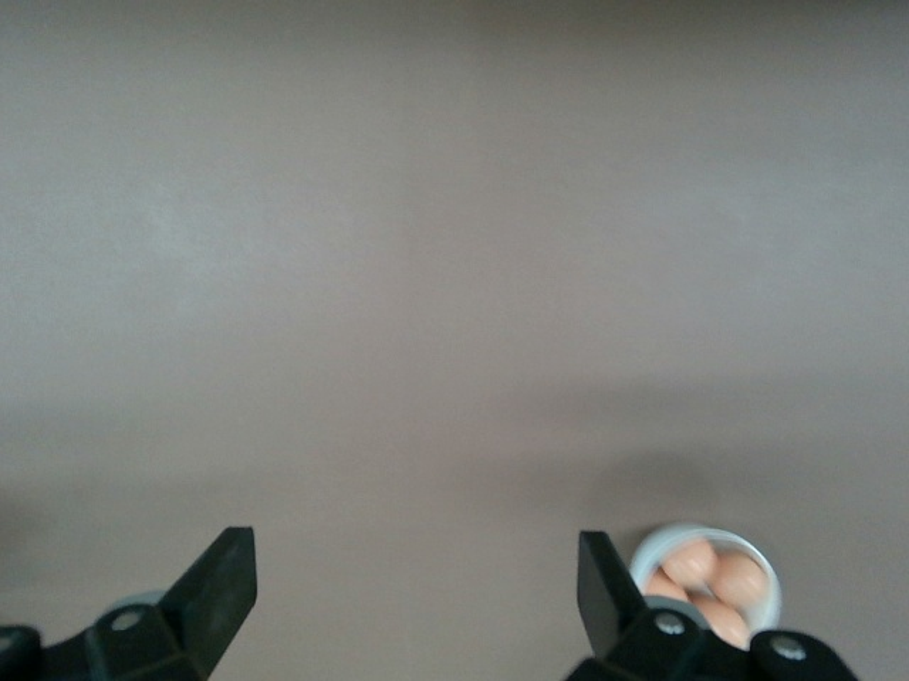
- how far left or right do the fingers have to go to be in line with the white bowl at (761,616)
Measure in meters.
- I'd say 0.261 meters right.
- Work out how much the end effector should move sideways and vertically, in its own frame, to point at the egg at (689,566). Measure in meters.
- It's 0.197 meters right and 0.149 meters down.
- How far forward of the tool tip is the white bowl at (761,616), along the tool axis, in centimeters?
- Looks like 25.7 centimeters.
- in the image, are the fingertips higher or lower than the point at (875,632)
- In the image, the fingertips appear higher than the point at (875,632).
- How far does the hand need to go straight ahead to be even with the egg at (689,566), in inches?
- Estimated 9.9 inches.
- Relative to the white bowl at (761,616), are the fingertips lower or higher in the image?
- The fingertips are higher in the image.
